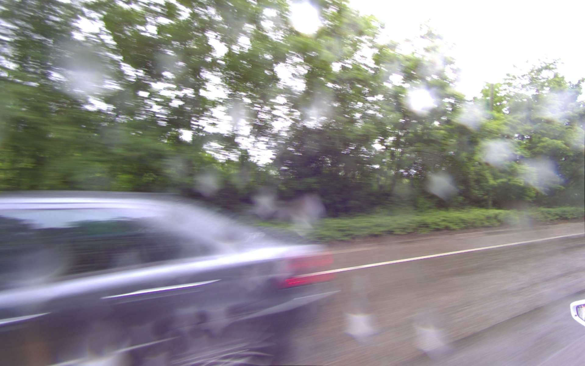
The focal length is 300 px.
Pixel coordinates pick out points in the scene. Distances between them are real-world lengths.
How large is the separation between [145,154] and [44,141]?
194cm

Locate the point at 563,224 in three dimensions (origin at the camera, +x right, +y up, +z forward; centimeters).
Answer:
(1139, -158, 1273)

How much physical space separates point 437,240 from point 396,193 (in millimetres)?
3036

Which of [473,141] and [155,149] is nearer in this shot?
[155,149]

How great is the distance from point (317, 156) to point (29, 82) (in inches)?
267

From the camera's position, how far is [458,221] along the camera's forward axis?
985 centimetres

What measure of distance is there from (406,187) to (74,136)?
11.2 metres

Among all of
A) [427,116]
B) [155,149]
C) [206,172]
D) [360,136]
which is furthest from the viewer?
[427,116]

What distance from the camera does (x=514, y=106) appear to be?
1557cm

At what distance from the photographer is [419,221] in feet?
29.3

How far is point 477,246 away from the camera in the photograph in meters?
7.67

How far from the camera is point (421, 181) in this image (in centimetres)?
1233

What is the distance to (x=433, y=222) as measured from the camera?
366 inches

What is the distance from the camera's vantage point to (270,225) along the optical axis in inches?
95.1

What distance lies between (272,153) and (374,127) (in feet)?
9.27

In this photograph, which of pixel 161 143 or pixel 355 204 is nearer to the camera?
pixel 161 143

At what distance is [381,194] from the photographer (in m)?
10.9

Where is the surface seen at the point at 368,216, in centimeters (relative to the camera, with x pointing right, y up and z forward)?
(215, -87, 871)

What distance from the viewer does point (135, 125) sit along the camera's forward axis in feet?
19.4

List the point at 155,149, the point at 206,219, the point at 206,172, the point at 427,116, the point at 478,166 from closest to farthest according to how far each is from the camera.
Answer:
the point at 206,219 → the point at 155,149 → the point at 206,172 → the point at 427,116 → the point at 478,166

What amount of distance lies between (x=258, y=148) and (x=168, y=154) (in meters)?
4.12

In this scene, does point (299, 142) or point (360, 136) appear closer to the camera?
point (360, 136)

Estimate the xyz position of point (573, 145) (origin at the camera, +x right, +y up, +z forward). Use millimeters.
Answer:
(14166, 1947, 15231)
